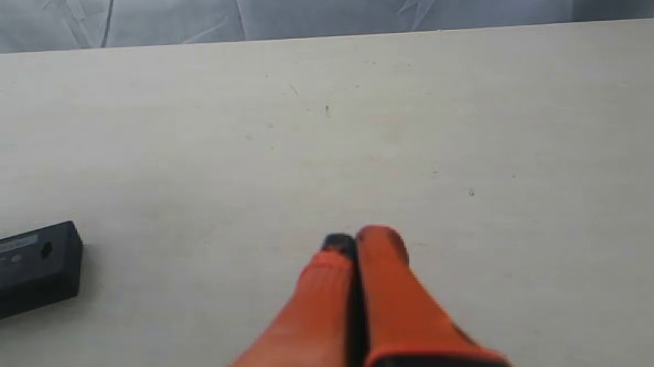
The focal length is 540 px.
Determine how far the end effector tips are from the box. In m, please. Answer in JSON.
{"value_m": 0.309}
